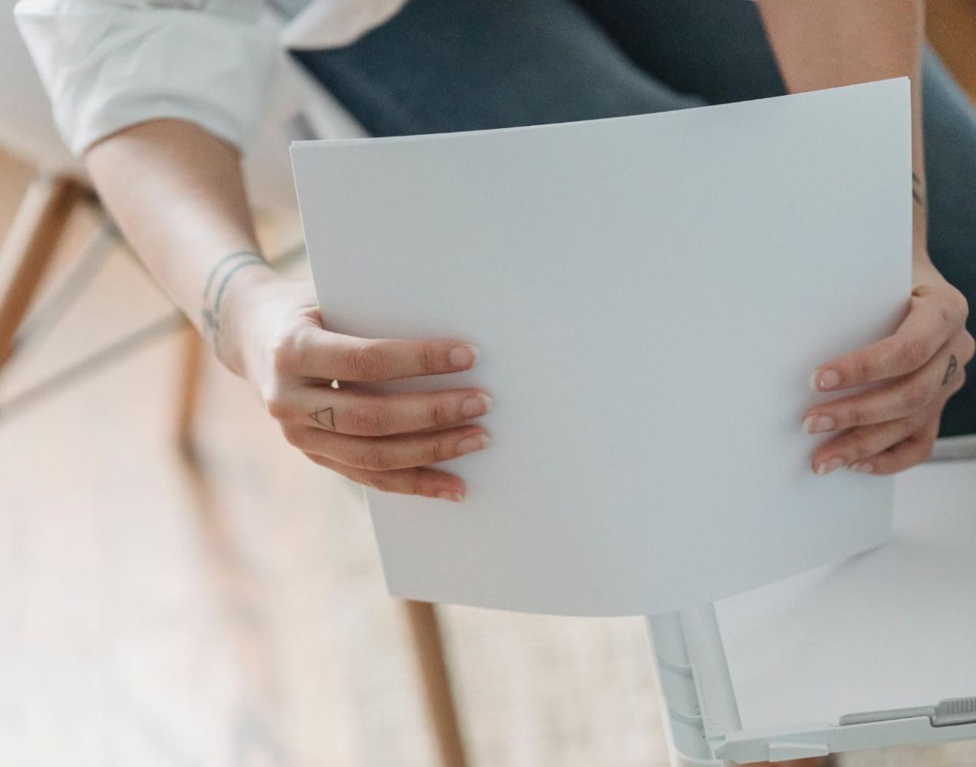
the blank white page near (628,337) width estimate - 22.1cm.
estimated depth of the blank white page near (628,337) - 72.8cm.
